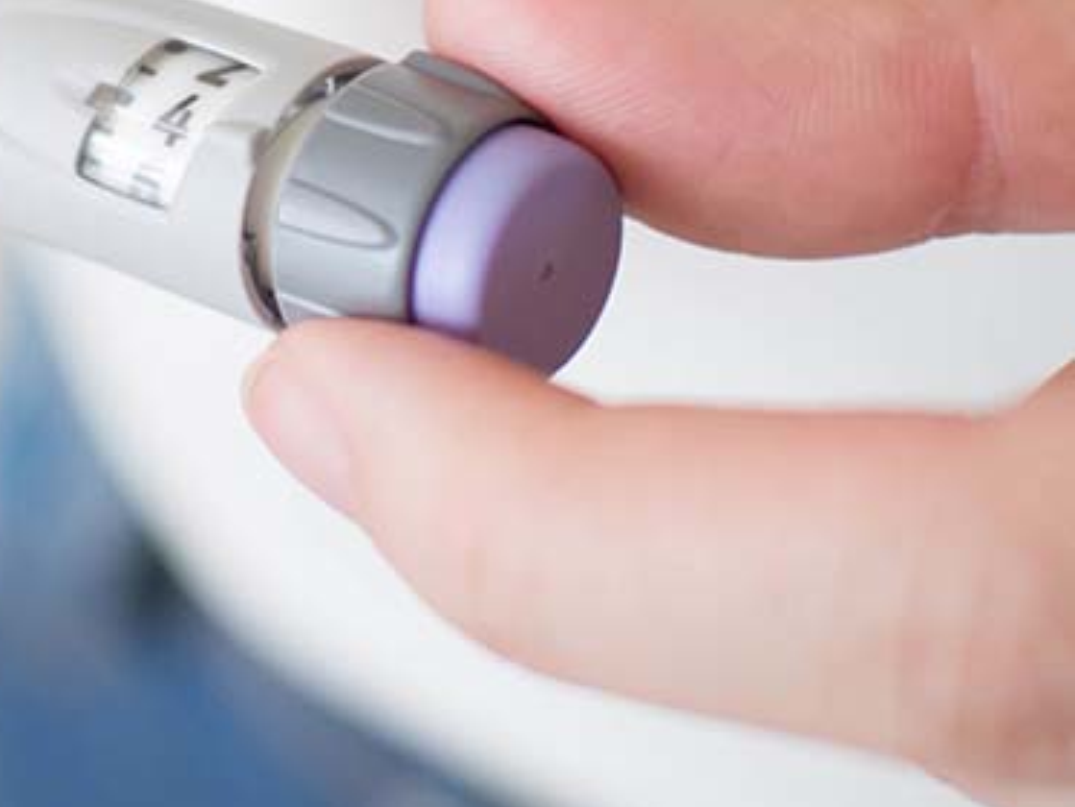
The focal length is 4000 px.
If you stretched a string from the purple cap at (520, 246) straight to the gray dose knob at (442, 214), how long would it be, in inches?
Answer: 0.2 in.
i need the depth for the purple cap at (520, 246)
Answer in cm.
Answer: 22.4 cm.
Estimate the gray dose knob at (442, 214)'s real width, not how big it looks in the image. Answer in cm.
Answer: 1.9 cm.
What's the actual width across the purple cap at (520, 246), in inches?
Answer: 0.5 in.
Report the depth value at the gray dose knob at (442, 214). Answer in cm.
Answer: 22.5 cm.
